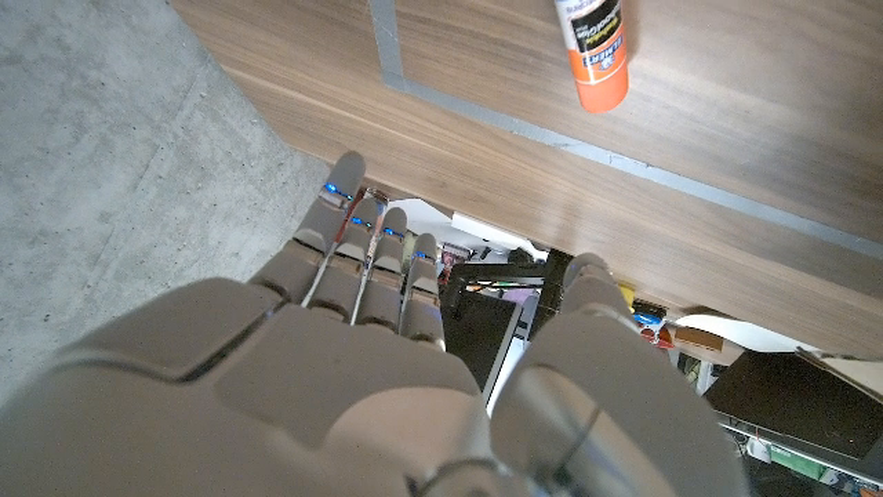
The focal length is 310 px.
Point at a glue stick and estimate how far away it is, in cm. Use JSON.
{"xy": [589, 18], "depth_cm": 14.0}
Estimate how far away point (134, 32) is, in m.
0.272
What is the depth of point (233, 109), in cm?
40.3
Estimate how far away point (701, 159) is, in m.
0.225
